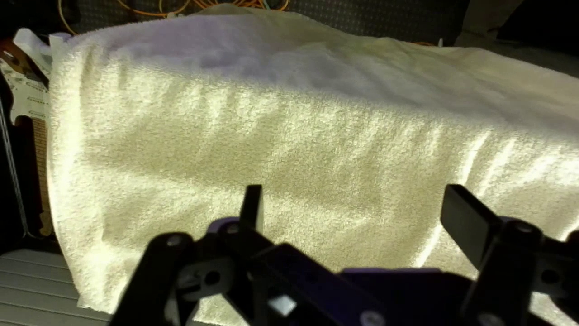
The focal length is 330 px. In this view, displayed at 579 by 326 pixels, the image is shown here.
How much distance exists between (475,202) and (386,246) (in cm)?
25.1

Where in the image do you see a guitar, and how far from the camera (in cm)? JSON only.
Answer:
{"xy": [39, 158], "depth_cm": 149.2}

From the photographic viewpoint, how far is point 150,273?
0.09m

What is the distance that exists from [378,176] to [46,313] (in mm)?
1623

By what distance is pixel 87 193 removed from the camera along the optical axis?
0.39m

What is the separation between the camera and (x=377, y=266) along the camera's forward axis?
388mm

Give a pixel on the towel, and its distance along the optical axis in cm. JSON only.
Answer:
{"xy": [316, 135], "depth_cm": 32.7}

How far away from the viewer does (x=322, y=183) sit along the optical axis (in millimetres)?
349

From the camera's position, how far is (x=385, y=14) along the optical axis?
1.19 meters

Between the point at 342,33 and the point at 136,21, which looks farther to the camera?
the point at 136,21

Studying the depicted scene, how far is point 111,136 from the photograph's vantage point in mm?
358

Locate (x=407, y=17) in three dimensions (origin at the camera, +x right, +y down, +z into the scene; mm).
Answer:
(415, -524, 1189)

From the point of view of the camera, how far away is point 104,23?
126.5 cm

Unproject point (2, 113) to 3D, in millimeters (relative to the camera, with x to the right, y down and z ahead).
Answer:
(-1197, -208, 1373)

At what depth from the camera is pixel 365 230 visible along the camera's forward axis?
0.37 metres

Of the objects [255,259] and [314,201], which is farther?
[314,201]

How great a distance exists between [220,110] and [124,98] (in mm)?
100

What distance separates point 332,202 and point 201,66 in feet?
0.63

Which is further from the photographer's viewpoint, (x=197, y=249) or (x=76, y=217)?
(x=76, y=217)
